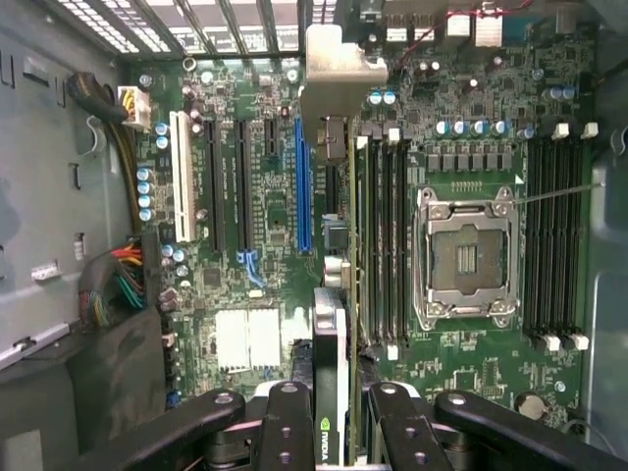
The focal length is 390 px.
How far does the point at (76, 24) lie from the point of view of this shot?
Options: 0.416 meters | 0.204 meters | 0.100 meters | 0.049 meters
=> 0.204 meters
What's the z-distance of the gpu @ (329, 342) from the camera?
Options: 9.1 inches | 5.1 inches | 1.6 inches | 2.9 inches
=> 5.1 inches
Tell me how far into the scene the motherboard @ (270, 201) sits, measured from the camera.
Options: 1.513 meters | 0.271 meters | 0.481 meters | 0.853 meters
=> 0.271 meters
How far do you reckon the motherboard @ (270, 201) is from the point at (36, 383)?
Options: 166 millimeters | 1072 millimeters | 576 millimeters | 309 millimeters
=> 166 millimeters
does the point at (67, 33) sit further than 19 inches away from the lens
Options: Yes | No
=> No
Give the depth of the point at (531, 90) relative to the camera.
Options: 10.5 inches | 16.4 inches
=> 10.5 inches
